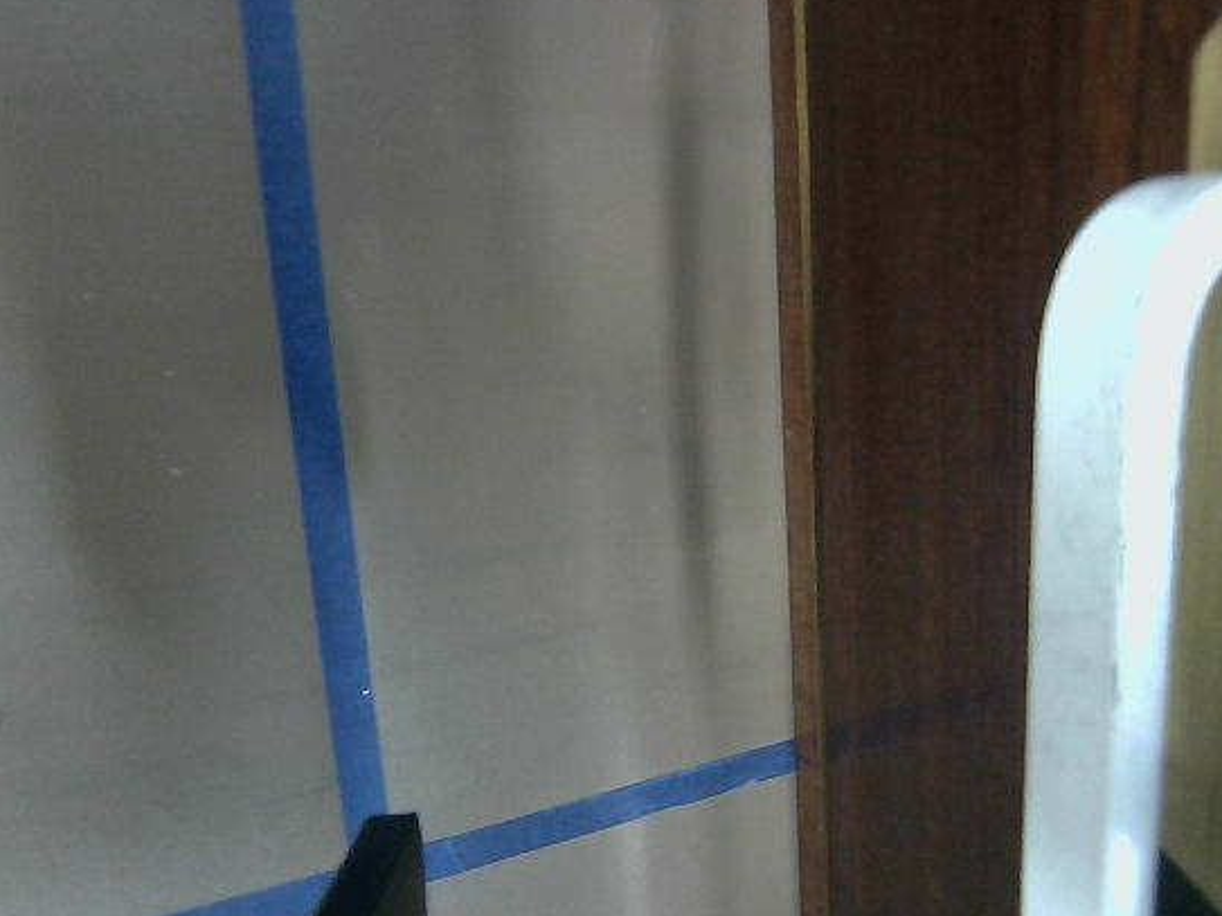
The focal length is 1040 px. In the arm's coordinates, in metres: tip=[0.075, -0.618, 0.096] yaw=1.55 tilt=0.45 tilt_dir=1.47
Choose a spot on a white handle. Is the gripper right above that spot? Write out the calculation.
White handle: pixel (1144, 266)
Where the gripper would land: (525, 646)
Gap right in the picture ~ 0.031 m
Gap up in the picture ~ 0.084 m
Picture right, in the arm's axes = (cos(yaw), sin(yaw)) = (cos(1.55), sin(1.55)) = (0.021, 1.000)
Picture up, in the arm's axes = (-sin(yaw), cos(yaw)) = (-1.000, 0.021)
Move = gap right * picture right + gap up * picture up = 0.031 * (0.021, 1.000) + 0.084 * (-1.000, 0.021) = (-0.083, 0.033) m
Target = tip + move = (0.075, -0.618) + (-0.083, 0.033) = (-0.008, -0.585) m
Length of the move = sqrt((-0.083)**2 + 0.033**2) = 0.089 m
Lined up (within 0.02 m)? 0.089 >= 0.02, so no
